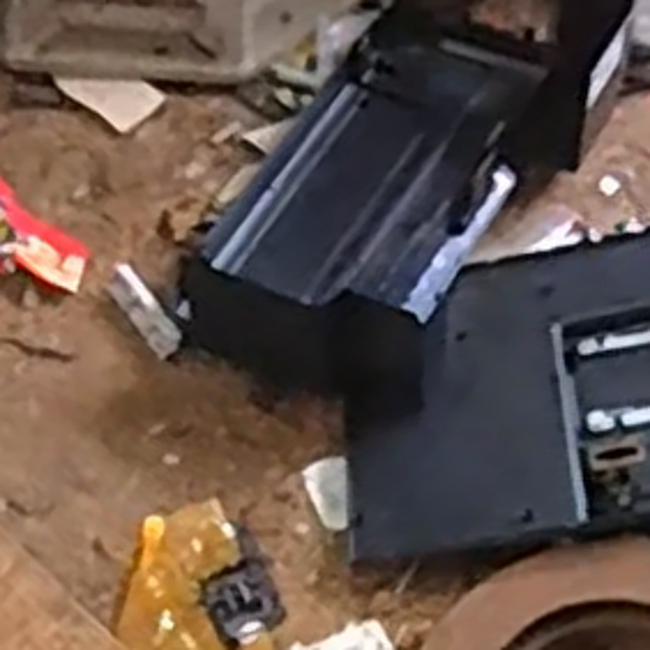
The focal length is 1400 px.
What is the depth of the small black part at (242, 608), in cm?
99.9
